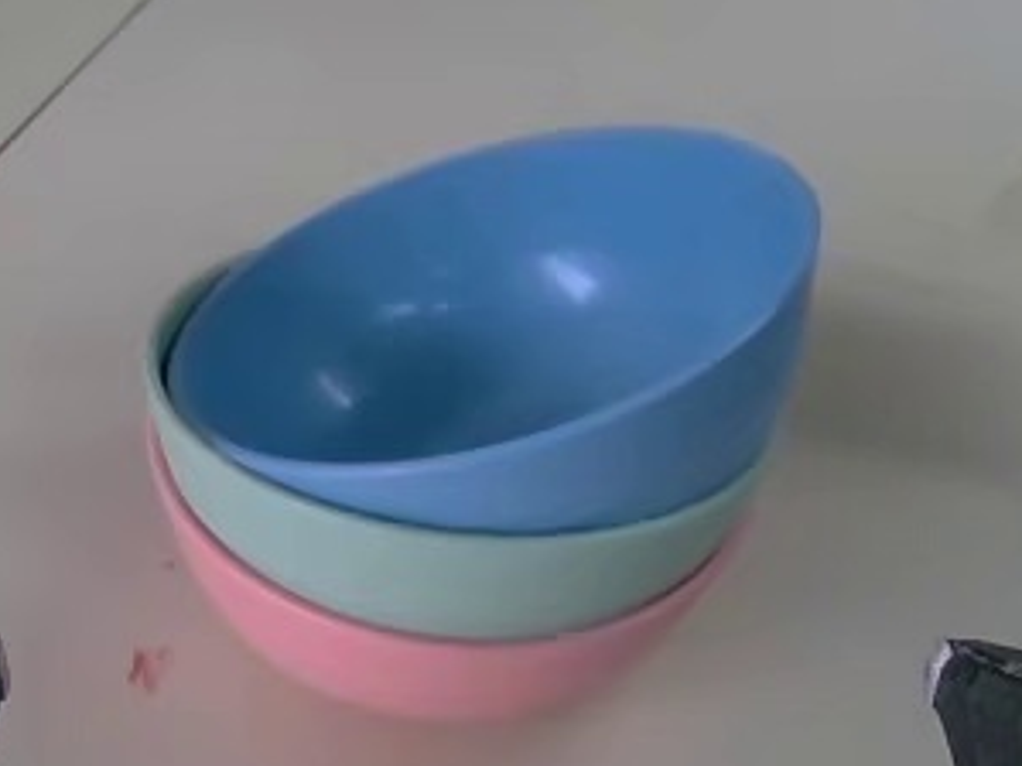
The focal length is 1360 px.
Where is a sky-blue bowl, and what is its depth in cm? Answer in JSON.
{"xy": [538, 336], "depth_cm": 32.2}
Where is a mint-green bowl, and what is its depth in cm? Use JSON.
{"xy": [425, 579], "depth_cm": 23.4}
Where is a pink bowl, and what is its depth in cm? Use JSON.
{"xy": [418, 678], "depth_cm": 25.3}
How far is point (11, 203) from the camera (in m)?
0.420
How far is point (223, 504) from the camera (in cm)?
24.8
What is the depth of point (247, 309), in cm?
30.3
